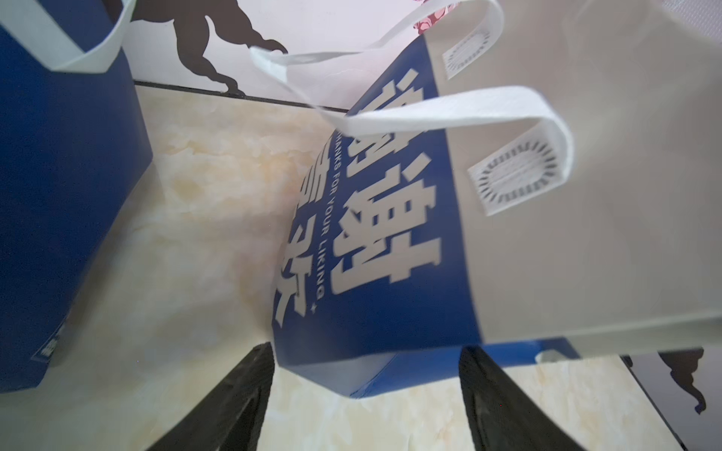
<question>Should the jaws be shifted right to match up with the bag at (455, 241)?</question>
<answer>Yes.</answer>
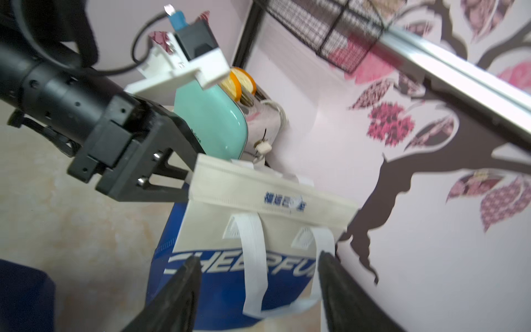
<question>Should the jaws be shifted right to match up with the white handle at (247, 222)?</question>
<answer>No.</answer>
